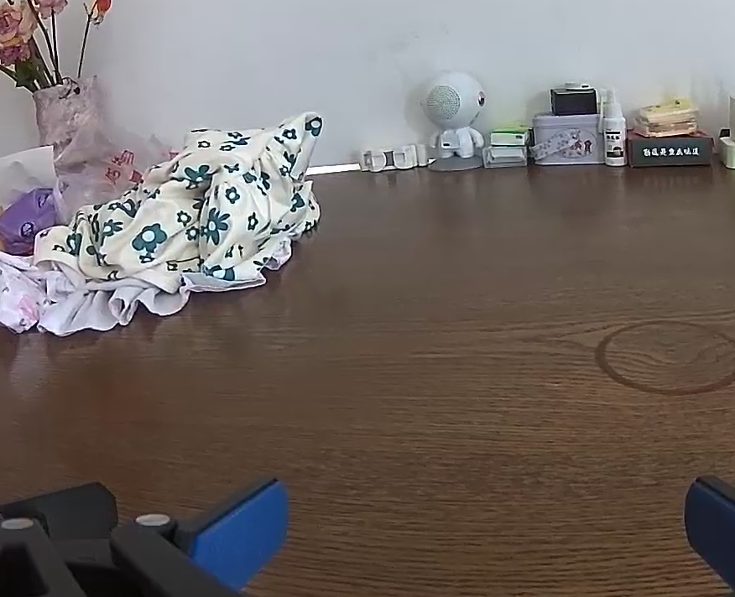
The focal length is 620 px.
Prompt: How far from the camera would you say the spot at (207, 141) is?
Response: Maybe 56.3 centimetres.

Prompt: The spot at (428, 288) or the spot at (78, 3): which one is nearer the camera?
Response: The spot at (428, 288) is in front.

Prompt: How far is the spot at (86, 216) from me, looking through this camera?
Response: That's 60.0 centimetres.

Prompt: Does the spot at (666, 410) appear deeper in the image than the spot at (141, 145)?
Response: No.

